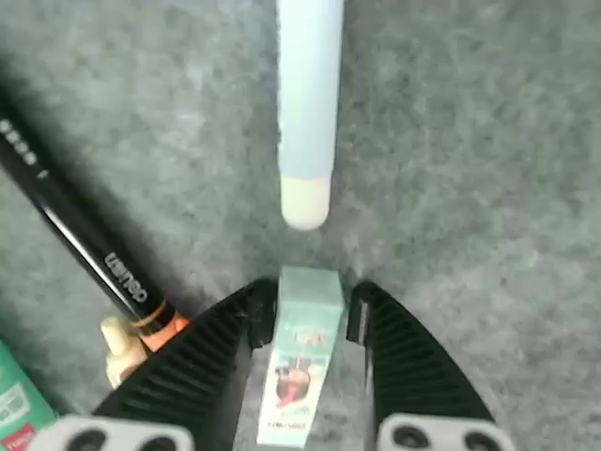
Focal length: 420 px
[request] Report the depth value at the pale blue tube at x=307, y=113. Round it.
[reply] 0.08 metres
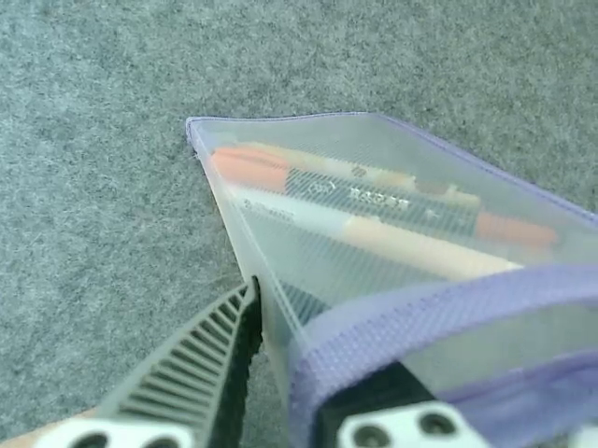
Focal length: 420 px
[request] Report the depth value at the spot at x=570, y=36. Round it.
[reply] 0.33 metres
